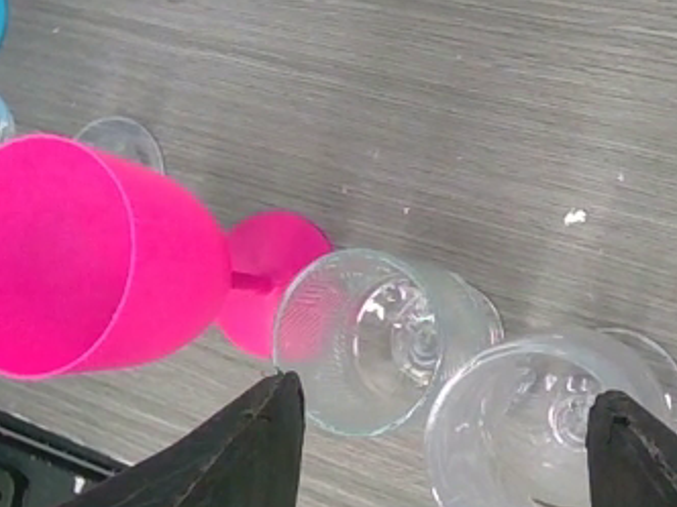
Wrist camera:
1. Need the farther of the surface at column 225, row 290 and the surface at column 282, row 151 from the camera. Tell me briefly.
The surface at column 282, row 151 is further.
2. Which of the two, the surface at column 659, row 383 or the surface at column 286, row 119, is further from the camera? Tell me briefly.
The surface at column 286, row 119 is more distant.
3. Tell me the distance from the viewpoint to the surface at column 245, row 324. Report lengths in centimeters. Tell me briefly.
Looks like 46.1 centimeters.
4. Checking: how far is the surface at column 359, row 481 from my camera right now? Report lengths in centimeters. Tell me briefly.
It's 43.3 centimeters away.
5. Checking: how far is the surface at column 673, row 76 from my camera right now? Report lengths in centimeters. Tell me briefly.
Roughly 38.6 centimeters.
